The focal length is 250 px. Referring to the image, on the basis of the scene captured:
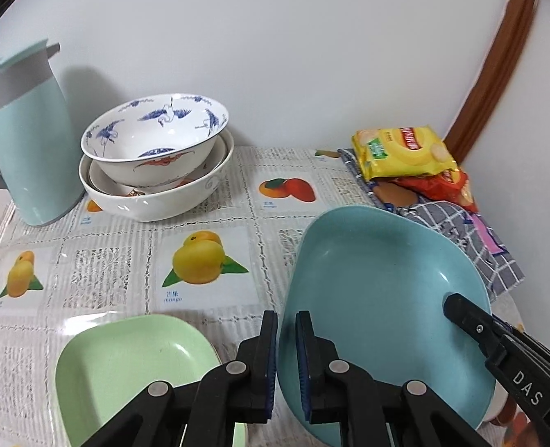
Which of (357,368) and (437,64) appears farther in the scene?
(437,64)

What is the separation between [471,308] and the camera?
4.61 inches

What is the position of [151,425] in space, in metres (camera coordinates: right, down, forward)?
(-0.033, 0.050, 0.043)

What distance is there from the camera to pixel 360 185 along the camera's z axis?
1.364 ft

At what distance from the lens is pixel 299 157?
0.436 meters

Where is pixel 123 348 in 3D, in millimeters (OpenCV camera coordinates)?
(-129, 99, 164)

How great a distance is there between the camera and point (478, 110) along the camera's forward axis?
436 mm

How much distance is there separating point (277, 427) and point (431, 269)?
179mm

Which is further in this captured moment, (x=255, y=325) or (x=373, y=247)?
(x=255, y=325)

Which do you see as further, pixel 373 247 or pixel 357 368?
pixel 373 247

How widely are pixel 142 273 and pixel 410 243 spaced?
0.245 metres

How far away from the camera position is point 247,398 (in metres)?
0.062

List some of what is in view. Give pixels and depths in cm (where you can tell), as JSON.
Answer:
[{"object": "mint jug", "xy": [30, 145]}, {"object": "pale-green square dish", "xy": [125, 363], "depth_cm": 15.9}, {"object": "shallow light-blue plate", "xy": [375, 293], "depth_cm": 15.2}]

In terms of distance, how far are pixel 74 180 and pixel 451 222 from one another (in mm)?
565

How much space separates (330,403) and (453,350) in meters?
0.125

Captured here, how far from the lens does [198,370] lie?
16.9cm

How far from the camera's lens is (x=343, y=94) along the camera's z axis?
1.347ft

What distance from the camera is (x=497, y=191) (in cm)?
44.4
